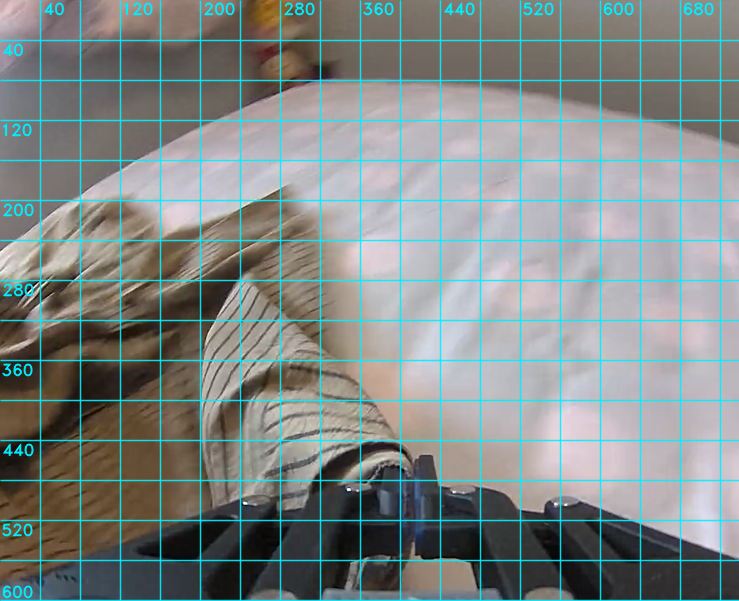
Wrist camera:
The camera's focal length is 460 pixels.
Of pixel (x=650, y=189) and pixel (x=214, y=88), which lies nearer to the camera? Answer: Pixel (x=650, y=189)
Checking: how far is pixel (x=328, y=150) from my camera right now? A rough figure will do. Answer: About 75 centimetres
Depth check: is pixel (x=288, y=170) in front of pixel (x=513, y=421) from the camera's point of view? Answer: No
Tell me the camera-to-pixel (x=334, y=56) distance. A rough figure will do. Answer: About 204 centimetres
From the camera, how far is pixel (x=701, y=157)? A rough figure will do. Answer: About 76 centimetres
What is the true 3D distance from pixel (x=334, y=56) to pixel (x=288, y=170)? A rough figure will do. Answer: About 167 centimetres
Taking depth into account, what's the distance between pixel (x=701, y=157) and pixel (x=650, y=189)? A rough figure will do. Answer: About 33 centimetres
